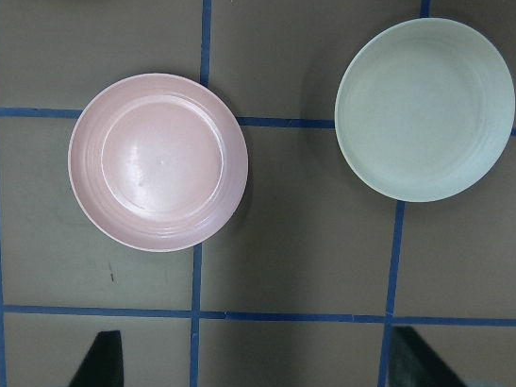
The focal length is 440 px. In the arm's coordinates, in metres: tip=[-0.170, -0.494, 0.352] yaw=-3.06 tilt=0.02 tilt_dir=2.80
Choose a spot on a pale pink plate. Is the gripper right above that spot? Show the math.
Pale pink plate: pixel (158, 153)
Where the gripper would land: (225, 193)
Offset right in the picture ≈ -0.078 m
Offset up in the picture ≈ 0.049 m
Picture right, in the arm's axes = (cos(yaw), sin(yaw)) = (cos(-3.06), sin(-3.06)) = (-0.997, -0.082)
Picture up, in the arm's axes = (-sin(yaw), cos(yaw)) = (0.082, -0.997)
Move = offset right · picture right + offset up · picture up = -0.078 · (-0.997, -0.082) + 0.049 · (0.082, -0.997) = (0.082, -0.042) m
Goal = tip + move = (-0.170, -0.494) + (0.082, -0.042) = (-0.088, -0.536) m
Distance to move = √(0.082² + (-0.042)²) = 0.092 m
Lined up (within 0.02 m)? 0.092 ≥ 0.02, so no
